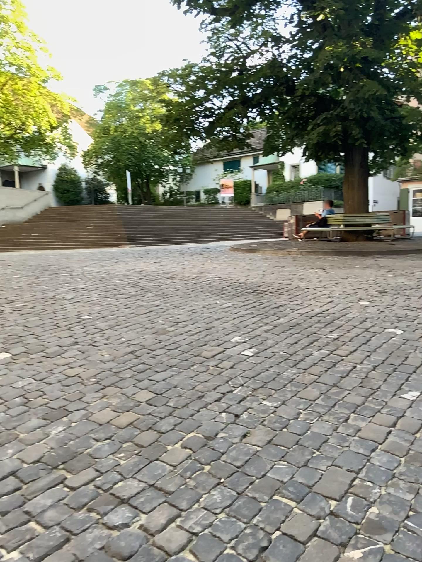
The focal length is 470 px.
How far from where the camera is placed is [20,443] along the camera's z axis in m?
2.54

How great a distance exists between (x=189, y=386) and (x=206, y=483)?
3.66 feet

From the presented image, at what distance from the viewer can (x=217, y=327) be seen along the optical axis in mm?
4660

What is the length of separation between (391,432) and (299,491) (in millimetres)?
761

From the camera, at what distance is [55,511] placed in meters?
2.00

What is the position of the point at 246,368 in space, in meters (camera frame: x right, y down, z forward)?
(0.27, 0.71, 3.54)

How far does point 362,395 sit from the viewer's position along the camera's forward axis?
302 cm

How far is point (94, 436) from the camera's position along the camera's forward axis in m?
2.59

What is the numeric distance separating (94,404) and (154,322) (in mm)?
1916

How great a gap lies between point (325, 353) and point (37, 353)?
242 centimetres

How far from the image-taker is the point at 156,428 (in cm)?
267

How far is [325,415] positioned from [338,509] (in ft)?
2.77

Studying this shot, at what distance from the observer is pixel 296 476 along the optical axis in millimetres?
2172

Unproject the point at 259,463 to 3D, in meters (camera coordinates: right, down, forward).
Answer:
(0.24, 0.92, 2.29)

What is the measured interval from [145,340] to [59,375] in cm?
98

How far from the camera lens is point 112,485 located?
216 centimetres

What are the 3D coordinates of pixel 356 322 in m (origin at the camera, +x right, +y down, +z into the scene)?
(1.47, 0.48, 4.71)

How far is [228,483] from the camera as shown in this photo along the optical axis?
214cm
